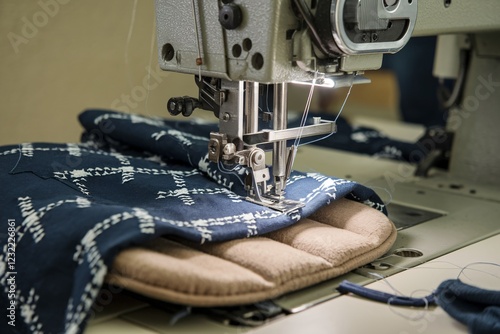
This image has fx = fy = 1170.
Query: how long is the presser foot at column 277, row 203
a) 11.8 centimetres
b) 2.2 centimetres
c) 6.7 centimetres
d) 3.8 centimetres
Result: d
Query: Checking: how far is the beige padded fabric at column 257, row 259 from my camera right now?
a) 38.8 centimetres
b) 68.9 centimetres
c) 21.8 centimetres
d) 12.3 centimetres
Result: b
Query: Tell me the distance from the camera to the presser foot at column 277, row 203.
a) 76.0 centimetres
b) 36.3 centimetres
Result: a
